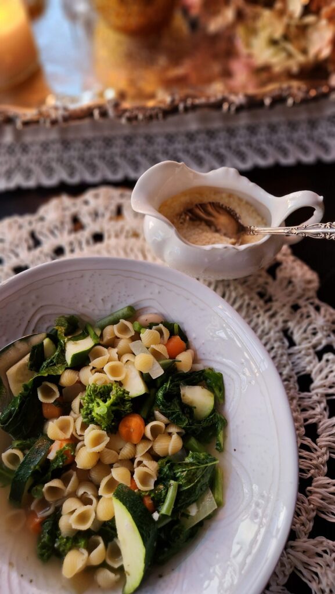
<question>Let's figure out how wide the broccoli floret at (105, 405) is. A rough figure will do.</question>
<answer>4 cm.</answer>
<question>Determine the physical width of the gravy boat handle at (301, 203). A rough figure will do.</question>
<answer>3 cm.</answer>
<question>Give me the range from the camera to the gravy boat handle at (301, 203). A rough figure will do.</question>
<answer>61 cm.</answer>
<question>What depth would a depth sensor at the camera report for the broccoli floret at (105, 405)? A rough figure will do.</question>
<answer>57 cm.</answer>
